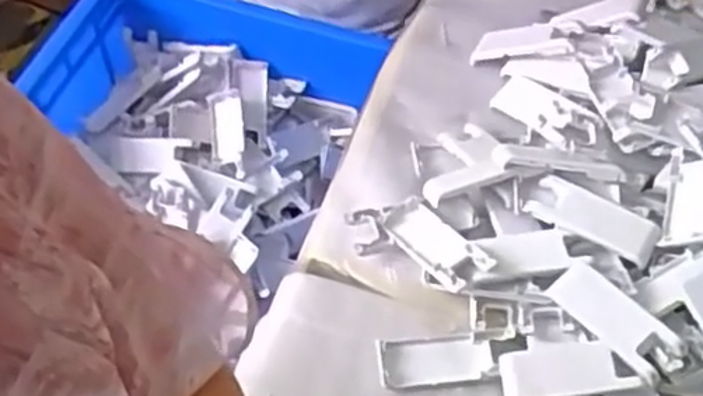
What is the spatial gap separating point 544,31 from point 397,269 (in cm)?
27.5

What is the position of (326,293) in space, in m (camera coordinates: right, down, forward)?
(-0.018, 0.073, 0.660)

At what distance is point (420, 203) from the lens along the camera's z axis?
0.695 meters

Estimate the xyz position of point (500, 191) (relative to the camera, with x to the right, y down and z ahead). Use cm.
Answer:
(12.0, -0.5, 69.0)

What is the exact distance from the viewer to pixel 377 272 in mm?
669

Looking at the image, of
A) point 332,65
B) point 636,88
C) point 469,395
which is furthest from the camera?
point 332,65

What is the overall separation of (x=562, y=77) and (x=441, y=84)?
0.110 meters

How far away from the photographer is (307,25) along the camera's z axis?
0.920 m

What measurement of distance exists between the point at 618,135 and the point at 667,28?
0.380 ft

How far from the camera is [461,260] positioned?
0.647 m

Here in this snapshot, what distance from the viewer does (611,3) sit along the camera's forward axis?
0.799m

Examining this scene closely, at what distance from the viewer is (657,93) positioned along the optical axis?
72.4 centimetres

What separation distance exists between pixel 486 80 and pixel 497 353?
0.913 feet

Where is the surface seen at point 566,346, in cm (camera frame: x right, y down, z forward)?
(15.7, 10.8, 61.9)

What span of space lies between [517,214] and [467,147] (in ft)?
0.285

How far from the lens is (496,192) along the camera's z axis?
27.21 inches

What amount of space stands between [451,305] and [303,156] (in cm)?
37.4

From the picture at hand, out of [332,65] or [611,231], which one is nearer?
[611,231]

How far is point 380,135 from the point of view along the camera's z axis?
776mm

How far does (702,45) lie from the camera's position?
77.3cm

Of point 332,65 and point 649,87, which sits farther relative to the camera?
point 332,65

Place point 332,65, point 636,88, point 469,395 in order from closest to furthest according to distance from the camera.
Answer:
point 469,395 → point 636,88 → point 332,65

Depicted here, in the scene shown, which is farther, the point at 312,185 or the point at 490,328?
the point at 312,185
